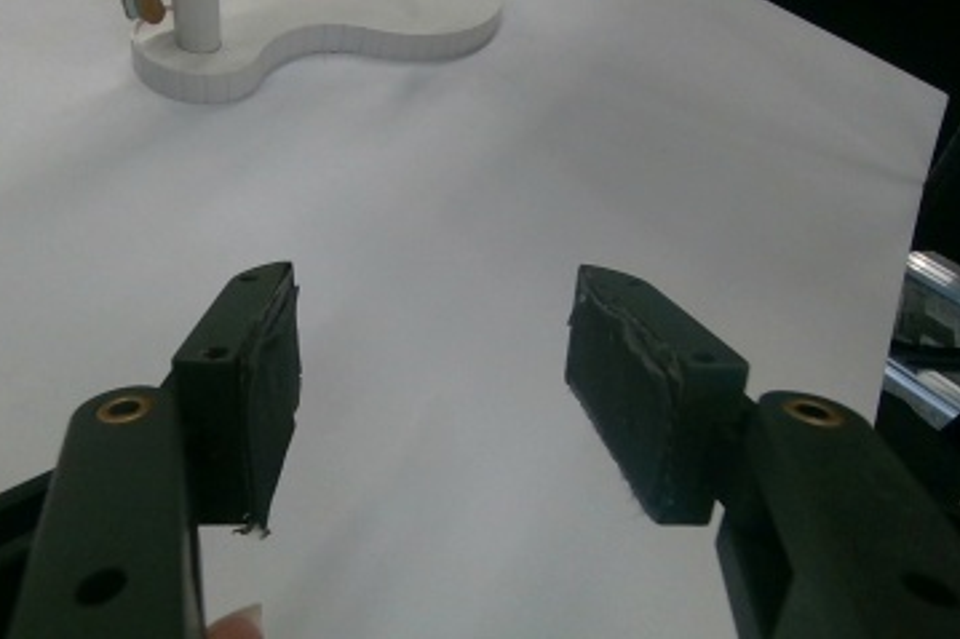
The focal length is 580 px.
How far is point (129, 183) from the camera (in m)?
0.23
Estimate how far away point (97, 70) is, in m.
0.26
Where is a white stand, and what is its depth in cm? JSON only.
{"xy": [207, 57], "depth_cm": 26.3}
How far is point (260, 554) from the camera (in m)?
0.16
